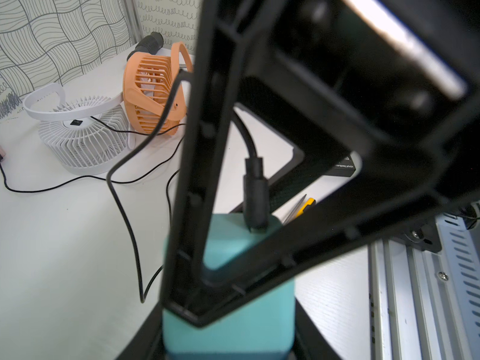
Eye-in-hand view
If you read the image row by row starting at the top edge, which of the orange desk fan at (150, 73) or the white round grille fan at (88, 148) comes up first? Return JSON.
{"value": "the orange desk fan"}
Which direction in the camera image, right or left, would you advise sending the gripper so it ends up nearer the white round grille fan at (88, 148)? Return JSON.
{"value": "left"}
